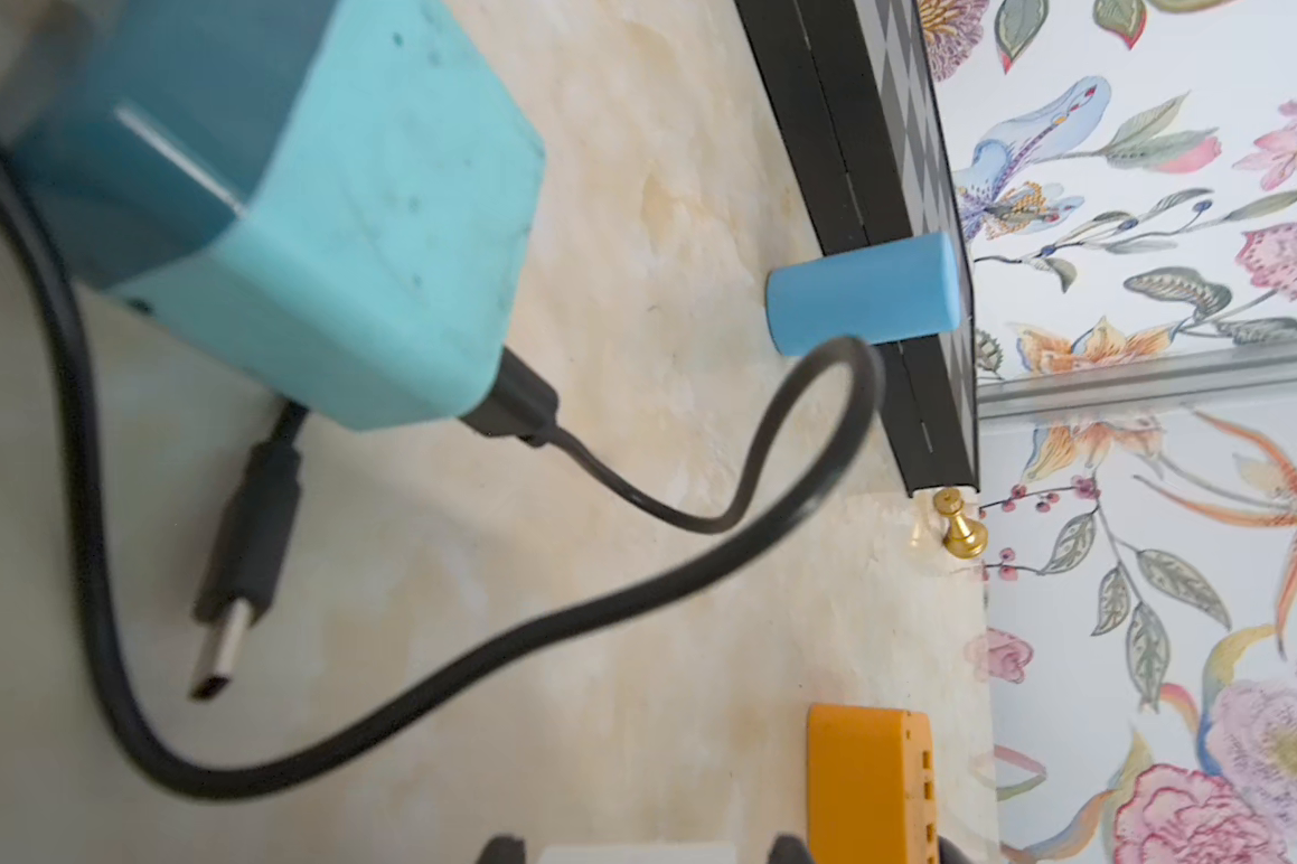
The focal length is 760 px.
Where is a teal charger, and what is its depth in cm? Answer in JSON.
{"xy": [274, 148], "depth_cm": 6.3}
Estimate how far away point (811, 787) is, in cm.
24.2
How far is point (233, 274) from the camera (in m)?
0.065
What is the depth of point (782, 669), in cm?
23.4
